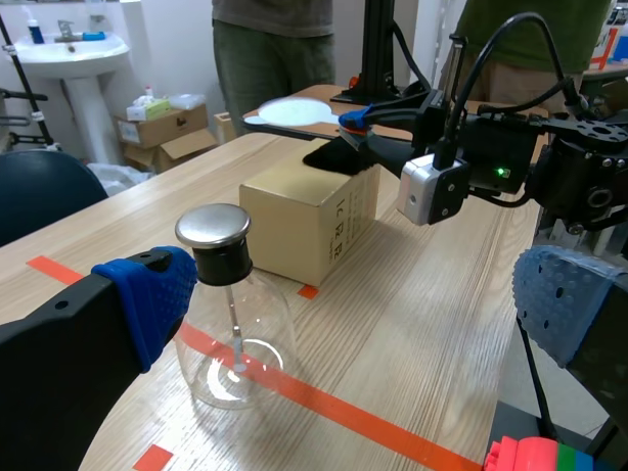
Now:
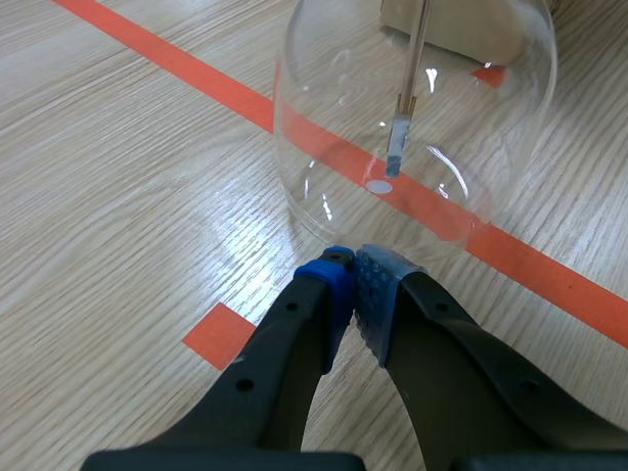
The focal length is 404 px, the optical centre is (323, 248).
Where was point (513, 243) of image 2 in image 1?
[307, 387]
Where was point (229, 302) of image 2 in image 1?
[158, 443]
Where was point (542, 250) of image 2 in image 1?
[321, 389]
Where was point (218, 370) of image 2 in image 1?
out of view
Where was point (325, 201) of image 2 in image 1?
[209, 381]
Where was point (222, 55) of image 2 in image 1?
hidden
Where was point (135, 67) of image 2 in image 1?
hidden
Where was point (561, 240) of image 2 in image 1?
[331, 382]
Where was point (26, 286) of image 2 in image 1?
hidden
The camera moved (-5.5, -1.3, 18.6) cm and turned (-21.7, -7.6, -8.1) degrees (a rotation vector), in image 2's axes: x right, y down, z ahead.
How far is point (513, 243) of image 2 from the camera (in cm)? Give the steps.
Same point in image 1: (307, 387)
Lens distortion: small
With the camera's turn undone = (307, 387) rotated by (21.7, 7.6, 8.1) degrees = (353, 230)
Shift in x = 353 - 513 = -160 px
Pixels from centre = 353 - 323 = 30 px
Depth = (focal length * move right - pixels from centre * move ahead) / shift = (404 * (-5.5) - 30 * 18.6) / (-160) = (-2222 - 558) / (-160) = -2780 / (-160) = 17.4 cm
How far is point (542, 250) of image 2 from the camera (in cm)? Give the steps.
Same point in image 1: (321, 389)
Lens distortion: small
With the camera's turn undone = (321, 389) rotated by (21.7, 7.6, 8.1) degrees = (366, 233)
Shift in x = 366 - 542 = -176 px
Pixels from centre = 366 - 323 = 43 px
Depth = (focal length * move right - pixels from centre * move ahead) / shift = (404 * (-5.5) - 43 * 18.6) / (-176) = (-2222 - 799.8) / (-176) = -3021.8 / (-176) = 17.2 cm
